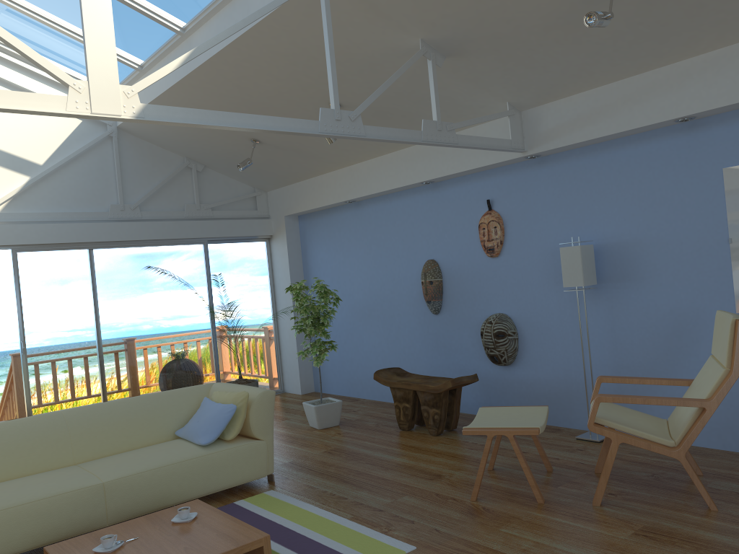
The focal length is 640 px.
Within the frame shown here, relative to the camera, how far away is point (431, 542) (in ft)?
10.6

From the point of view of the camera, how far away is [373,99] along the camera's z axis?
407cm

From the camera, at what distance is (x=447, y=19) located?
13.6ft

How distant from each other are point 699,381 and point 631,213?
1424 millimetres

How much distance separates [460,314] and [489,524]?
2763 millimetres

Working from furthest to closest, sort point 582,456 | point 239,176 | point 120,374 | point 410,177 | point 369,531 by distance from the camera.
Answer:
1. point 239,176
2. point 120,374
3. point 410,177
4. point 582,456
5. point 369,531

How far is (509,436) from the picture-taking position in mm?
3663

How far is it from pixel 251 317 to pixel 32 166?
292cm

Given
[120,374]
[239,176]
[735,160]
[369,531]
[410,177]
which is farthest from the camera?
[239,176]

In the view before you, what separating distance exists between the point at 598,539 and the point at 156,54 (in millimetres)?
5316

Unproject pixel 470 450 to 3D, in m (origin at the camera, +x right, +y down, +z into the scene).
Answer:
(0.75, 1.30, 4.79)

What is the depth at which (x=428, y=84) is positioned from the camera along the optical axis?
194 inches

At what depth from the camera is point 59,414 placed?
4.31m

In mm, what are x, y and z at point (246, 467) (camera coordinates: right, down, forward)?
(-822, 1275, 4274)

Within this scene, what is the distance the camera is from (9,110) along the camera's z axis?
2.75 metres

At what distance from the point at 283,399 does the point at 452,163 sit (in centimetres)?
360

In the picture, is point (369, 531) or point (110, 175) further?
point (110, 175)

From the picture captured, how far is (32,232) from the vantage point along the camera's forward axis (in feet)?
20.8

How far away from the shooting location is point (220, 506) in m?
4.09

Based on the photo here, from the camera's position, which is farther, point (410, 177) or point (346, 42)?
point (410, 177)

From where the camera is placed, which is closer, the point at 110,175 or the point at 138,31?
the point at 138,31

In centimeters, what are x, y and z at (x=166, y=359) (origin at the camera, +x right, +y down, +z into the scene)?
(-228, 93, 718)

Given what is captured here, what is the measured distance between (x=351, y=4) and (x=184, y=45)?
2014mm
